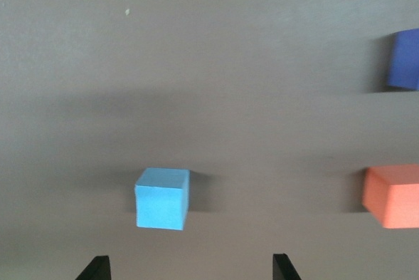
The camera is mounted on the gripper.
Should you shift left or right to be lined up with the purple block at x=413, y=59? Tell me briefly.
Right.
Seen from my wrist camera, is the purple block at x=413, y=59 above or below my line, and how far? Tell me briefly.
150 mm up.
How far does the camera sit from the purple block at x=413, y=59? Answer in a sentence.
The camera is 288 mm from the purple block at x=413, y=59.
